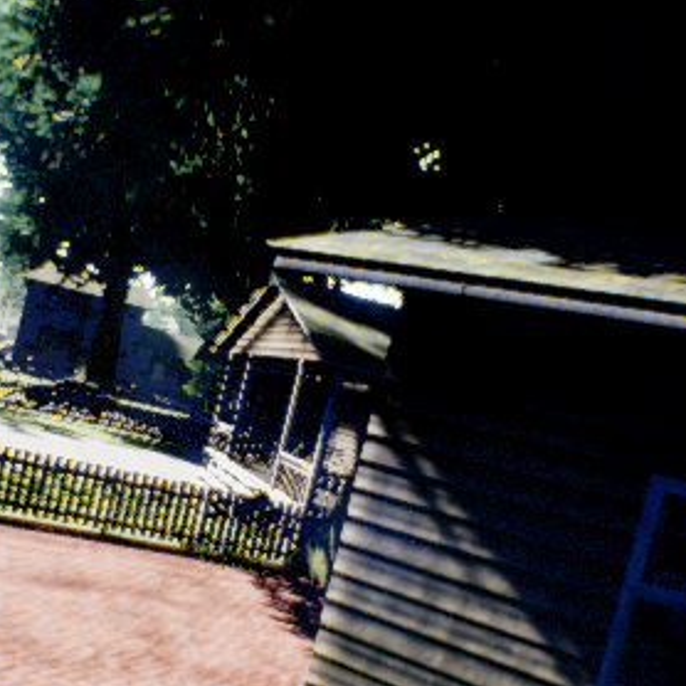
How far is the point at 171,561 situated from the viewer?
14.0 metres

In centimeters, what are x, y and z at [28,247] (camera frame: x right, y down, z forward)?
(-2190, -648, 5336)

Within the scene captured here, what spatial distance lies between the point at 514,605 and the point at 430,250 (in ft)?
8.84

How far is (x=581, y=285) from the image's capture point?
490cm

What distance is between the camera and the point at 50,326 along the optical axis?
217 ft

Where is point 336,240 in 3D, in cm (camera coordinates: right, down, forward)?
(-7, -76, 621)

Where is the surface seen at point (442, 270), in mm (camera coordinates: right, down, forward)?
(597, -429, 5086)

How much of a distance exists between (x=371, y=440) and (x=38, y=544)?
8679 millimetres

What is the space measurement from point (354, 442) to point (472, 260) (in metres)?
22.9

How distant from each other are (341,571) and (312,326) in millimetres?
12545

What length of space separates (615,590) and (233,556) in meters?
11.0

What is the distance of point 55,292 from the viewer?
6635 cm

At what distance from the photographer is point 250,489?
2115 centimetres

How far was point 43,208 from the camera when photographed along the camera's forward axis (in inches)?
1924

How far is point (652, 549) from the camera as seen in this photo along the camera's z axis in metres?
14.7

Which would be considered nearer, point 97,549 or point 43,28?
point 97,549

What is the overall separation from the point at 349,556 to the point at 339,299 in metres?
16.1

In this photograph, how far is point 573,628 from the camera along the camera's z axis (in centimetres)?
568

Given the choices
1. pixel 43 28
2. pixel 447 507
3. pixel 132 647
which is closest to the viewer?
pixel 447 507

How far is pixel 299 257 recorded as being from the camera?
5.58m

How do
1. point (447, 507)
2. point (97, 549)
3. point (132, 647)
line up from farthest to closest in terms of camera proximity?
point (97, 549) → point (132, 647) → point (447, 507)

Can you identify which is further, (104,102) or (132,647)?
(104,102)
